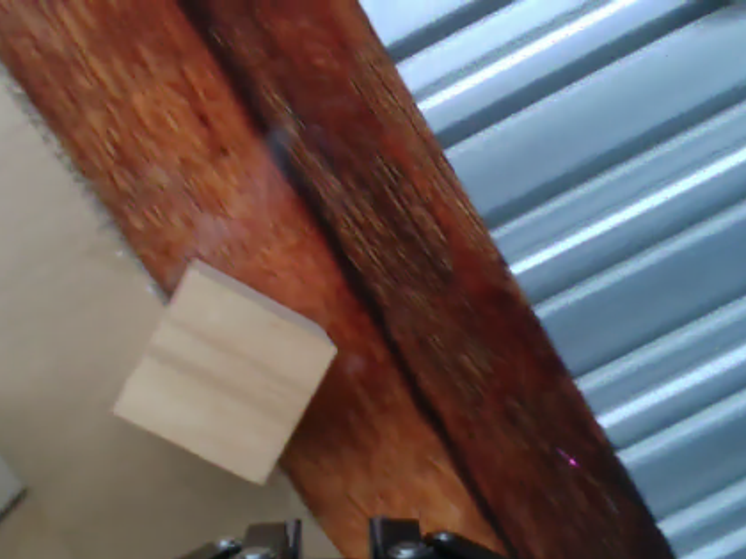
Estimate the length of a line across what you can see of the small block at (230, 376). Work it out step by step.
Physical span: about 5.9 cm
Edges: (154, 335), (301, 414)
Span in pixels = sqrt((301 - 154)^2 + (414 - 335)^2) = 167 px
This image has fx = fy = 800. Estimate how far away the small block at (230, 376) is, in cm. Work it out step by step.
Distance from the camera = focal length * physical span / span in pixels = 800 * 5.9 / 167 = 28.3 cm
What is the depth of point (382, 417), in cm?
34.6
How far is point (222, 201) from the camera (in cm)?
33.7
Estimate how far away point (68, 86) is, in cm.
33.5
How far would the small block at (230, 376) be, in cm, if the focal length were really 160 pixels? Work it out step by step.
Distance from the camera = focal length * physical span / span in pixels = 160 * 5.9 / 167 = 5.7 cm
